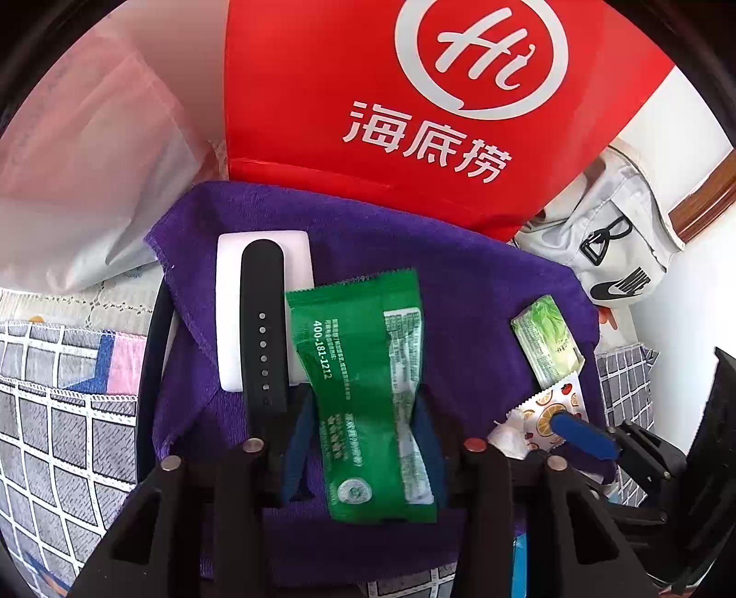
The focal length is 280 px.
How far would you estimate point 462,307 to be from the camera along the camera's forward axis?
7.87 inches

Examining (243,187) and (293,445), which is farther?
(243,187)

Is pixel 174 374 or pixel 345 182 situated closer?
pixel 174 374

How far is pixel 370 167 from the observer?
0.15 metres

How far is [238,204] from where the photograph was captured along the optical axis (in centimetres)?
14.3

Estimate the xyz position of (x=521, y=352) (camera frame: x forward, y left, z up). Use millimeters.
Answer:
(202, -128, -27)

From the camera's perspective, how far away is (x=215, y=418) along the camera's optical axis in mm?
126

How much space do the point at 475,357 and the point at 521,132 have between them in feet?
0.50

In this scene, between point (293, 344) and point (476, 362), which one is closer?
point (293, 344)

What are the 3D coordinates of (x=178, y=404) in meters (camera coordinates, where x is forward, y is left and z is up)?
(0.112, 0.090, -0.041)

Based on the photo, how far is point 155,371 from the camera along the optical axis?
0.350 feet

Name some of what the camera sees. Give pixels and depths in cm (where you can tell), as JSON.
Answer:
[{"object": "red bag", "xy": [321, 92], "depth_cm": 10.0}, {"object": "white plastic bag", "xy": [92, 161]}, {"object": "purple towel", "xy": [460, 285], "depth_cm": 20.5}, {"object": "checked sheet", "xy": [55, 436]}]

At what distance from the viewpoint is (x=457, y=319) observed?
0.640ft

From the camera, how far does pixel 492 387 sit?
185 mm

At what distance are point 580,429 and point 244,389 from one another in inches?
7.95

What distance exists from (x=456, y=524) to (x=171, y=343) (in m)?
0.20

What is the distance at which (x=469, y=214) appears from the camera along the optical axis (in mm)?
180

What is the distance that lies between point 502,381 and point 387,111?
190mm
